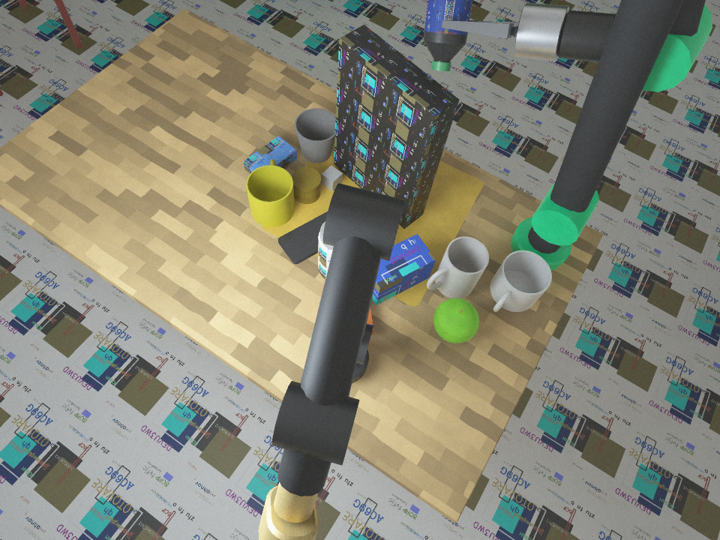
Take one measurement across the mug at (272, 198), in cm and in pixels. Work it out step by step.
Actual span ~ 12.0 cm
Opposite edges: (266, 165), (277, 226)
Span in the image = sqrt((277 - 266)**2 + (226 - 165)**2) = 62 px
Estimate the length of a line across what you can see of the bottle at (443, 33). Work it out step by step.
Actual span ~ 6.4 cm
Opposite edges: (424, 31), (466, 36)
Span in the image = sqrt((466 - 424)**2 + (36 - 31)**2) = 42 px
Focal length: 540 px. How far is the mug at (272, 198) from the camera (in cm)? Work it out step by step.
Depth = focal length * actual span / span in the image = 540 * 12.0 / 62 = 104.5 cm
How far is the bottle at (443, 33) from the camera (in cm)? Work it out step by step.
Depth = focal length * actual span / span in the image = 540 * 6.4 / 42 = 82.3 cm
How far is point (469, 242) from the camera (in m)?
0.99
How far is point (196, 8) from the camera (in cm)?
245.5
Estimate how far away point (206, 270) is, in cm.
102.5
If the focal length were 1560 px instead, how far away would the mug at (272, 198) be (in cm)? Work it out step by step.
Depth = focal length * actual span / span in the image = 1560 * 12.0 / 62 = 301.9 cm
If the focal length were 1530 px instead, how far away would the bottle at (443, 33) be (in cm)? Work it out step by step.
Depth = focal length * actual span / span in the image = 1530 * 6.4 / 42 = 233.1 cm
